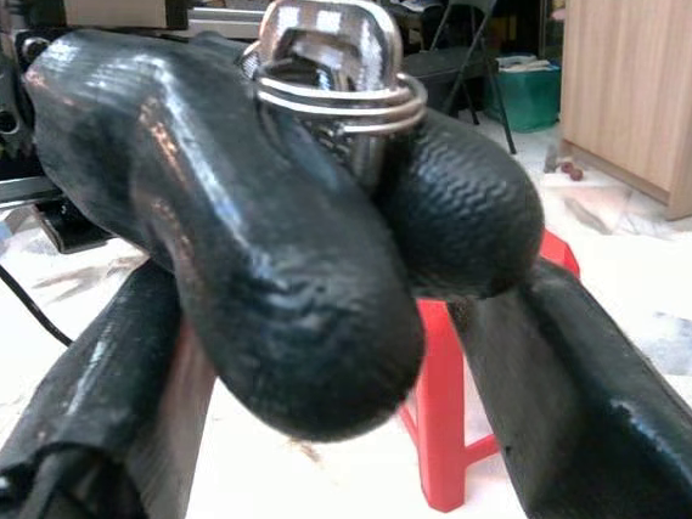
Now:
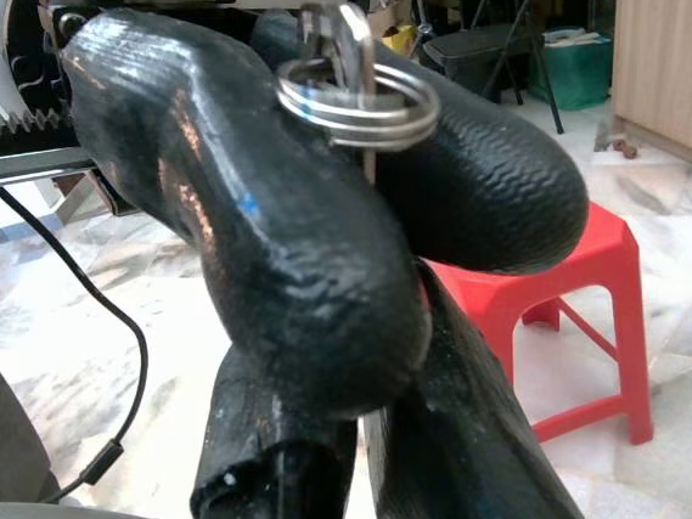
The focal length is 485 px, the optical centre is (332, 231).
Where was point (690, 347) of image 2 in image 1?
hidden
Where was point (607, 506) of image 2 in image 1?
hidden
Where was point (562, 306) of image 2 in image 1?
hidden
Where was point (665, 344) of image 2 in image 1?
hidden
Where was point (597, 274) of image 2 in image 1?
hidden
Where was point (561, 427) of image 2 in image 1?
hidden
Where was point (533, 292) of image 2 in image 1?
hidden
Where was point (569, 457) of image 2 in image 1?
hidden
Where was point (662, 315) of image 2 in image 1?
hidden
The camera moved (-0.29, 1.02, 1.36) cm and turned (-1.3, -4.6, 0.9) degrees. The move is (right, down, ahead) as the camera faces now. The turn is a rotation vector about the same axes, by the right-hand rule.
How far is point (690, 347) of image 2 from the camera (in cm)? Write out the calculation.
Match in image 1: hidden, so can't triangulate
Depth ~ 96.3 cm
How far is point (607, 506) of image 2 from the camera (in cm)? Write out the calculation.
Match in image 1: hidden, so can't triangulate
Depth ~ 77.6 cm
